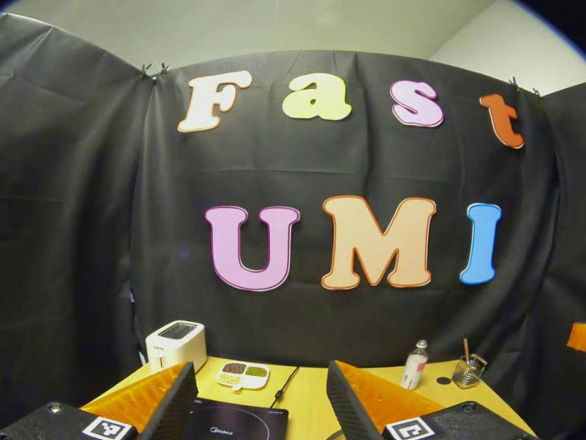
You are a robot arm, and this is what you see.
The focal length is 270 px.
<question>Quick one: depth of the divided snack dish @ <243, 375>?</question>
<answer>64.0 cm.</answer>
<question>The white toaster @ <175, 343> — depth?</question>
<answer>57.4 cm.</answer>
<question>Answer this for the image: the small bottle @ <414, 364> closer to the camera than point <475, 316>? (yes/no)</question>
<answer>Yes.</answer>
